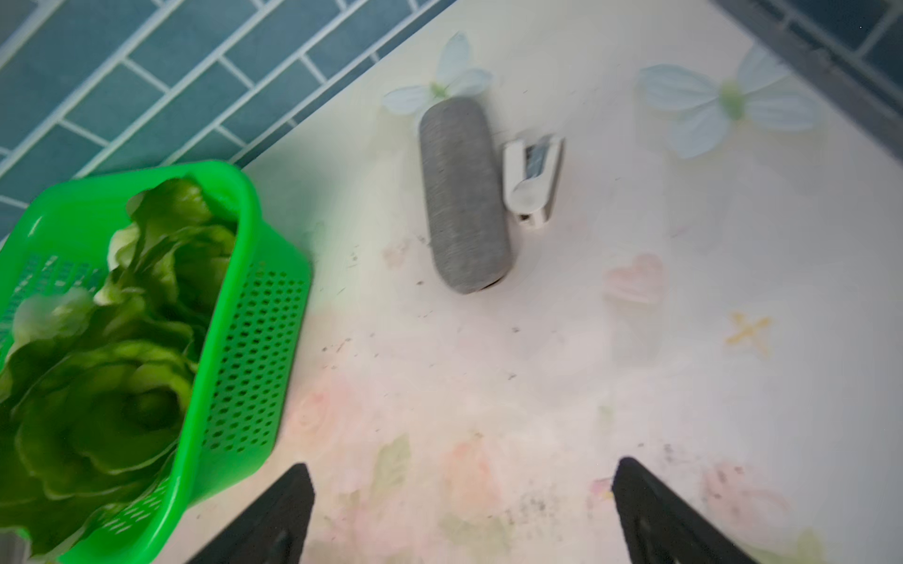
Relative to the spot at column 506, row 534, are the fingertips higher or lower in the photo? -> higher
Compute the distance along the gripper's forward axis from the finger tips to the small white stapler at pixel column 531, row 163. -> 18.9 cm
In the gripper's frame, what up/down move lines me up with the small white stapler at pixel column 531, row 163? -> up: 6.2 cm
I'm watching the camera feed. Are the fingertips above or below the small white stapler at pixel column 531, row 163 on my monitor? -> below
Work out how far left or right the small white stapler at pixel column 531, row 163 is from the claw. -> right: 5.4 cm
